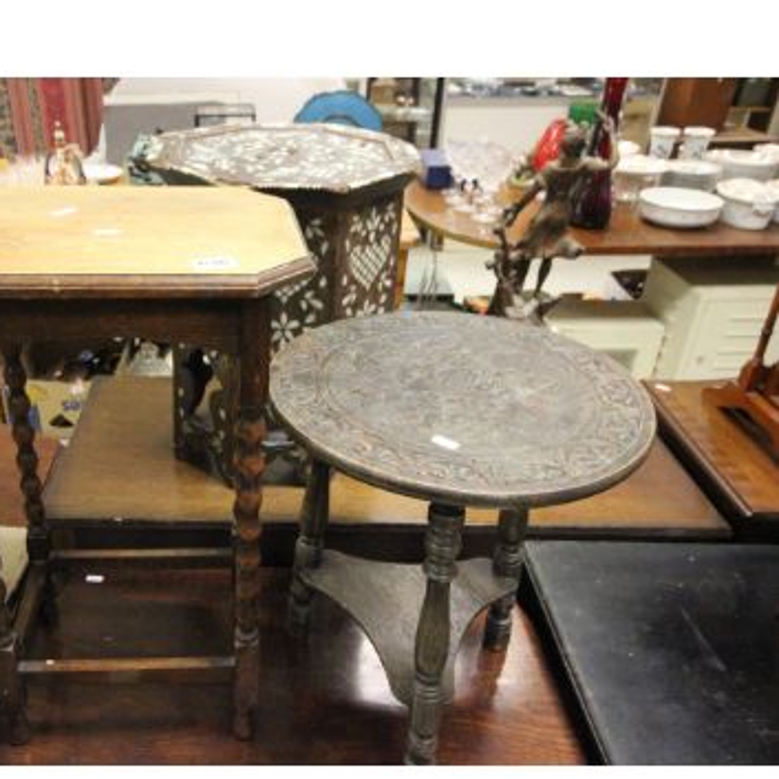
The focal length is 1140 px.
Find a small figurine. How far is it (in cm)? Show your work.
Location: (543, 228)
Opposite edges: (504, 314), (601, 113)
Size in the image = sqrt((601 - 504)**2 + (314 - 113)**2) = 223 px
True size ~ 49.7 cm
Depth = focal length * true size / size in the image = 1140 * 49.7 / 223 = 254.1 cm
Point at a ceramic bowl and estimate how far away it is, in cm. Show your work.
Location: (680, 206)
Opposite edges: (641, 204), (720, 210)
Size in the image = sqrt((720 - 641)**2 + (210 - 204)**2) = 79 px
True size ~ 23.1 cm
Depth = focal length * true size / size in the image = 1140 * 23.1 / 79 = 333.3 cm
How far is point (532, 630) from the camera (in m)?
2.412
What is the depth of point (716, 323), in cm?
334.7
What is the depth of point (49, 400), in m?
3.115
